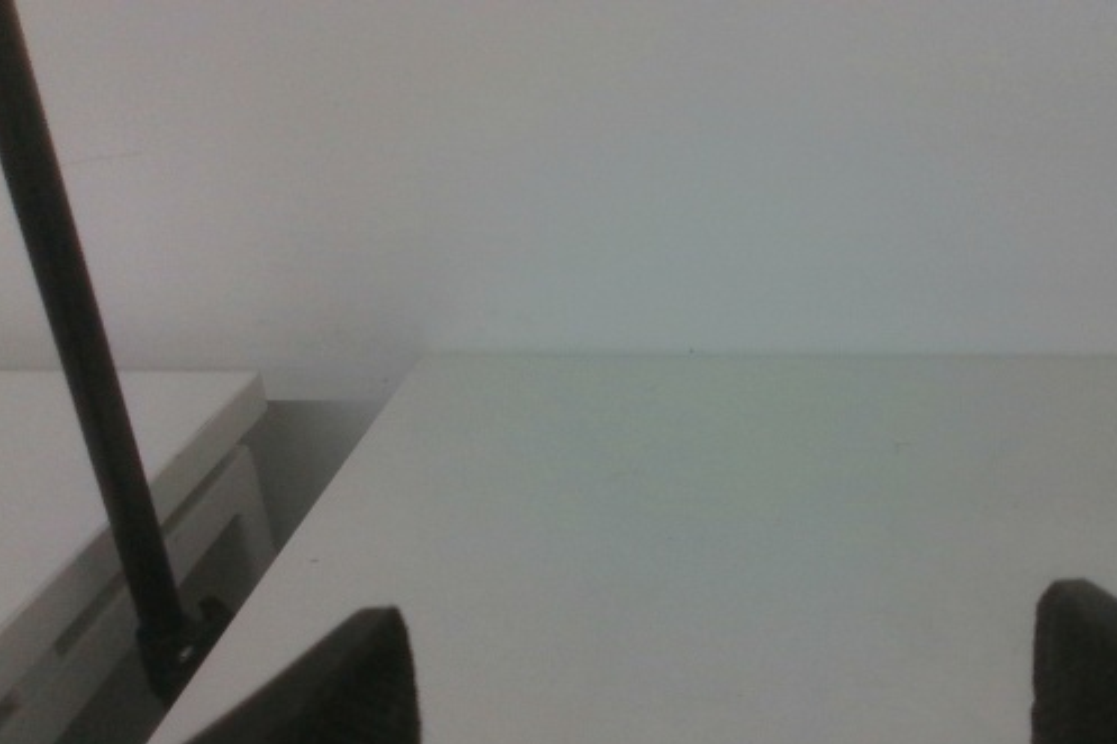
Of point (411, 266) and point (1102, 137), point (1102, 137) is higher.
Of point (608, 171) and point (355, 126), point (608, 171) is lower.
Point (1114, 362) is 0.0 centimeters above the table.
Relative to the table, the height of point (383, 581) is 0.0 centimeters.
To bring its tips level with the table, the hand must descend 17.5 centimeters.
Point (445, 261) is 6.5 centimeters above the table.
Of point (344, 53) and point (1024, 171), point (1024, 171) is lower.
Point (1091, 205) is 9.9 centimeters above the table.
